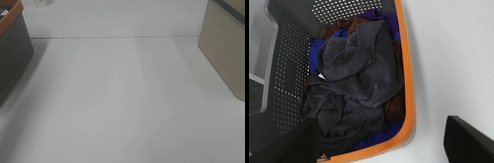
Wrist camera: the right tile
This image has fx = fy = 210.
Q: Need to know: does aligning with the small pale tag near 320,75 require a leftward move of the jaws? Reply YES or NO.
A: YES
Q: Check whether the end effector's approach axis comes within 2 inches of the dark charcoal-grey towel near 355,80. Reply YES or NO.
A: NO
Q: After going 5 inches forward, am I still short of the small pale tag near 320,75? Reply YES or NO.
A: YES
Q: Report the distance the dark charcoal-grey towel near 355,80 lies ahead of the fingertips along the gripper's heading. Use inches.
A: 11.0 inches
